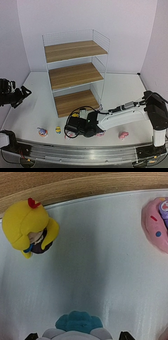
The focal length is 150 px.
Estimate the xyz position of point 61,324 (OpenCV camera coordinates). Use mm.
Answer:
(-15, 45, 95)

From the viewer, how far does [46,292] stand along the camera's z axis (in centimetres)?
13.1

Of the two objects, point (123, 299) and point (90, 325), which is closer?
point (90, 325)

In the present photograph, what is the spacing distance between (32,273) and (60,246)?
0.117 feet

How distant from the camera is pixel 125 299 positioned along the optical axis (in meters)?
0.129

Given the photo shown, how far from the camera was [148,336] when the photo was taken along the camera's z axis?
0.121 metres

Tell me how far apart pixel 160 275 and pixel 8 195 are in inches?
6.84

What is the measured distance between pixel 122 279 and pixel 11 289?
103 mm

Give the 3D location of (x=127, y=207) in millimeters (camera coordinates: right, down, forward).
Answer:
(45, -50, 148)

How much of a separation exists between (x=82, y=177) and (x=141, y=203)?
67 mm

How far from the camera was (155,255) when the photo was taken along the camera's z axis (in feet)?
0.451

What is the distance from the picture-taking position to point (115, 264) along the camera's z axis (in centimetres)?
13.6

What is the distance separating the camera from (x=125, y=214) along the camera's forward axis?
146mm

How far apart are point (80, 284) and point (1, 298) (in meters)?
0.079

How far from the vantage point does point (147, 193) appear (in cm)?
15.2

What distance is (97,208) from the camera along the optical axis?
14.8cm

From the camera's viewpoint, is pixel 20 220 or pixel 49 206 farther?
pixel 49 206

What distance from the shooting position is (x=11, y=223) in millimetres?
91

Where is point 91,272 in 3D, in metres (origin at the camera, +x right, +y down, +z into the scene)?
(0.007, 0.014, 0.135)

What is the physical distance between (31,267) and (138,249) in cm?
10.1

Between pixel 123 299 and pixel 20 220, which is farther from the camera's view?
pixel 123 299
